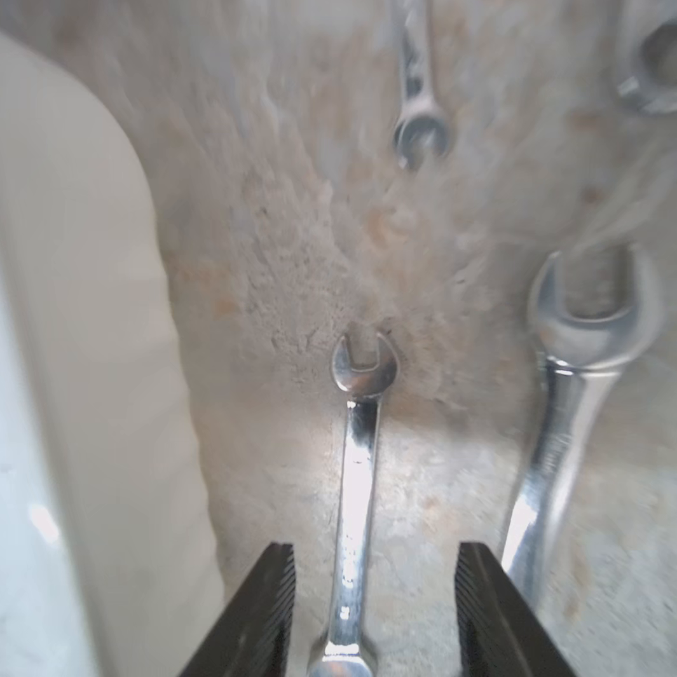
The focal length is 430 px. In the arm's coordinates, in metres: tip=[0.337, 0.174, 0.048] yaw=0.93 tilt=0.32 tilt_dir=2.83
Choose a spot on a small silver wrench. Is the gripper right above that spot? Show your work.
Small silver wrench: at (355, 444)
Going straight down, the gripper lands at: (395, 464)
Offset right in the image ≈ -0.013 m
Offset up in the image ≈ 0.005 m
Image right, in the arm's axes = (cos(yaw), sin(yaw)) = (cos(0.93), sin(0.93)) = (0.598, 0.802)
Image up, in the arm's axes = (-sin(yaw), cos(yaw)) = (-0.802, 0.598)
Move = offset right × image right + offset up × image up = -0.013 × (0.598, 0.802) + 0.005 × (-0.802, 0.598) = (-0.012, -0.007) m
New position = tip + move = (0.337, 0.174) + (-0.012, -0.007) = (0.325, 0.167) m
Length of the move = √((-0.012)² + (-0.007)²) = 0.014 m
Lined up (within 0.02 m)? 0.014 < 0.02, so yes
